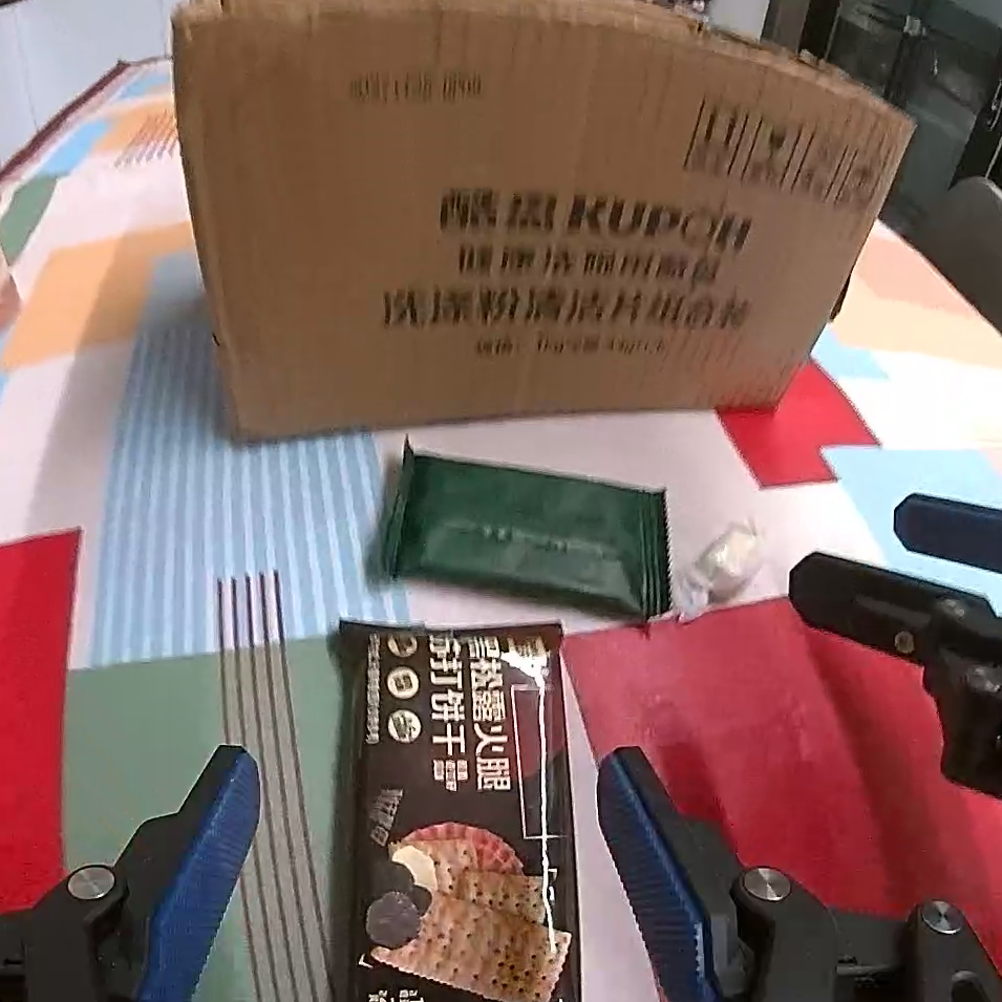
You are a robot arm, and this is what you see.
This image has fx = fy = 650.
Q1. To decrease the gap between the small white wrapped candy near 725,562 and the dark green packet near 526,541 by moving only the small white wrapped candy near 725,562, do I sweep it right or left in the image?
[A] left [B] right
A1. A

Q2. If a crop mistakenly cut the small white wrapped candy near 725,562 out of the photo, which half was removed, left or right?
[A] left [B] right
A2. B

